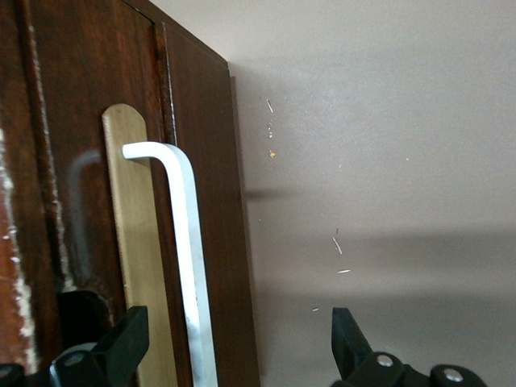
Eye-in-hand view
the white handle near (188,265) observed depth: 14.8 centimeters
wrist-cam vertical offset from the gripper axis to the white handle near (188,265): 3.1 centimeters up
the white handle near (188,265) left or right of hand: Left
